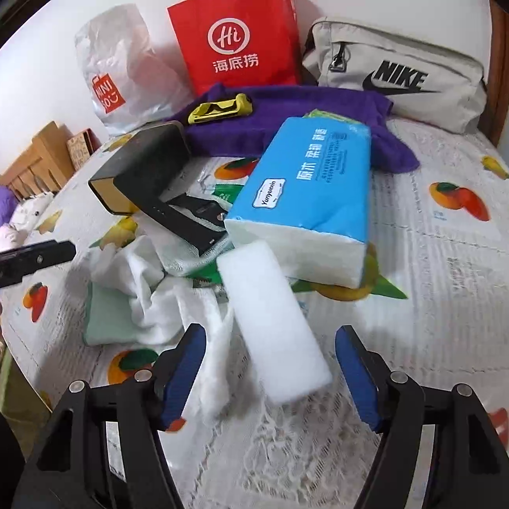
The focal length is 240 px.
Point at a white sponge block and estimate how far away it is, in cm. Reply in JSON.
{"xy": [289, 363], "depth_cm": 11.0}
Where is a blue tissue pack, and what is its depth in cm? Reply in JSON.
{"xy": [303, 200], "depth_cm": 13.9}
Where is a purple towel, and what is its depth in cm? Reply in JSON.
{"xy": [240, 136], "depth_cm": 25.6}
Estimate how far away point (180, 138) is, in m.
0.263
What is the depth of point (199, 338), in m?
0.103
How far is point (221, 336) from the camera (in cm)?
15.9
